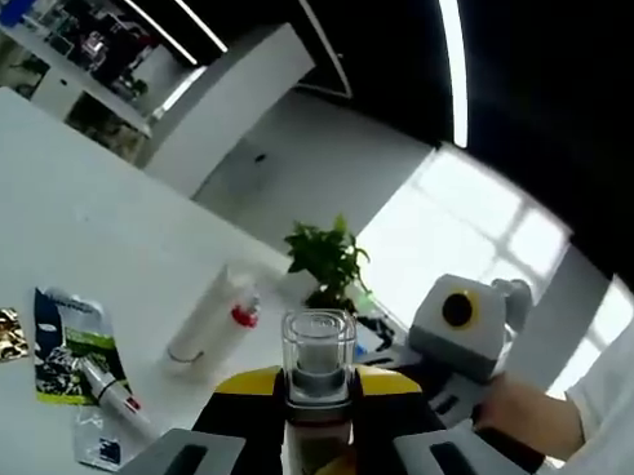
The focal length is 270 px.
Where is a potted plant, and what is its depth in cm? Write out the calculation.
Location: (327, 256)
Opposite edges: (288, 270), (358, 262)
Size in pixels = √((358 - 288)² + (270 - 262)²) = 70 px
Physical size ≈ 28.6 cm
Depth = focal length × physical size / size in pixels = 270 × 28.6 / 70 = 110.3 cm
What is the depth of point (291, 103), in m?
3.45
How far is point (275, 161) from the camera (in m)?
3.18
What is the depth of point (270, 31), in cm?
211.2
